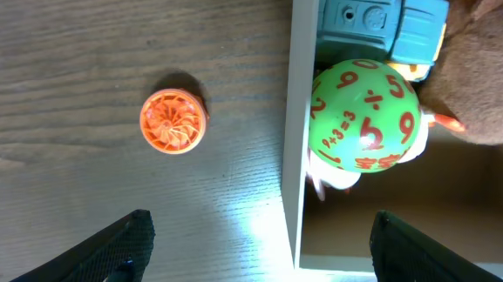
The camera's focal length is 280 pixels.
[request] sideways offset the green numbered ball vs gripper
Report lengths in cm.
[reply] 5.6 to the right
[request] sideways offset the orange ridged plastic disc vs gripper
Report lengths in cm.
[reply] 6.4 to the left
[request] Give the vertical distance between the gripper's pointing direction and the green numbered ball in the hand-mounted camera view. Report lengths in cm.
[reply] 1.4 up
[request] What is the remaining forward travel for the fingers to reach the orange ridged plastic disc (cm)? Digits only.
[reply] 12.9
[request] How much does the wrist need to advance for the fingertips to be even with the green numbered ball (cm)? Digits only.
[reply] 6.1
